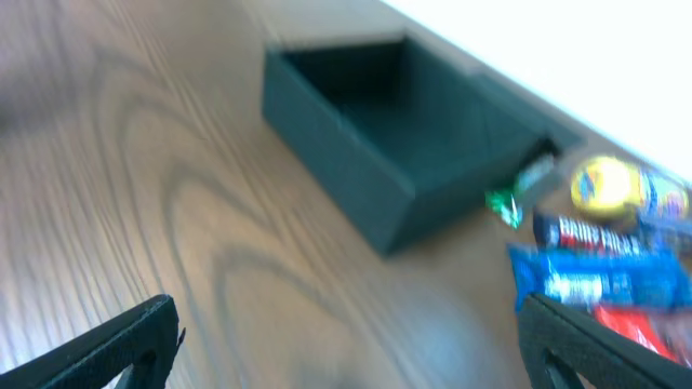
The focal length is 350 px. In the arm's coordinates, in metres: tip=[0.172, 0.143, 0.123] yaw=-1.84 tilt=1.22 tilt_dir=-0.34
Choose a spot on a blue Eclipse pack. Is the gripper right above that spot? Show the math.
Blue Eclipse pack: pixel (585, 279)
Going straight down, the gripper lands: below the picture
Offset right in the picture ≈ 0.203 m
Offset up in the picture ≈ 0.098 m
Picture right, in the arm's axes = (cos(yaw), sin(yaw)) = (cos(-1.84), sin(-1.84)) = (-0.266, -0.964)
Picture up, in the arm's axes = (-sin(yaw), cos(yaw)) = (0.964, -0.266)
Move = offset right × picture right + offset up × picture up = 0.203 × (-0.266, -0.964) + 0.098 × (0.964, -0.266) = (0.040, -0.222) m
New position = tip + move = (0.172, 0.143) + (0.040, -0.222) = (0.212, -0.079) m
Length of the move = √(0.040² + (-0.222)²) = 0.226 m
Lined up (within 0.02 m)? 0.226 ≥ 0.02, so no
